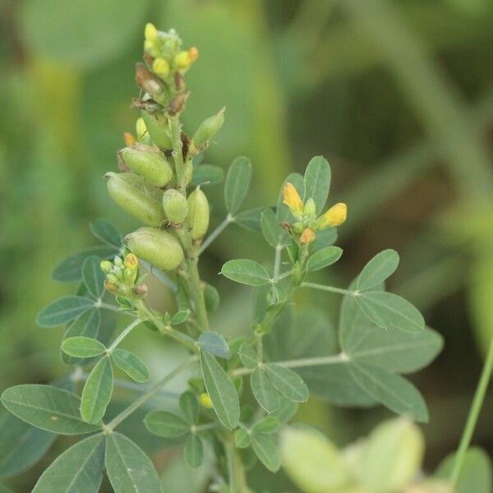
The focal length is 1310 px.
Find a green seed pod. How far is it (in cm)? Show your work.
Pixel: (135, 200)
Edge pixels: (106, 177), (162, 222)
Size in pixels = sqrt((162 - 106)^2 + (222 - 177)^2) = 72 px
True size ≈ 1.5 cm
Distance = focal length * true size / size in pixels = 1310 * 1.5 / 72 = 27.3 cm
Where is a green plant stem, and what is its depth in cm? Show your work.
Pixel: (149, 393)
Edge pixels: (105, 429), (197, 356)
Size in pixels = sqrt((197 - 105)^2 + (429 - 356)^2) = 117 px
True size ≈ 2.7 cm
Distance = focal length * true size / size in pixels = 1310 * 2.7 / 117 = 30.2 cm
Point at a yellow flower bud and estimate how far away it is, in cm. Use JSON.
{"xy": [292, 199], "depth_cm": 27.1}
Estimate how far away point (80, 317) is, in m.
0.308
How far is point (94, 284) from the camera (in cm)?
31.4
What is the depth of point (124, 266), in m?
0.273
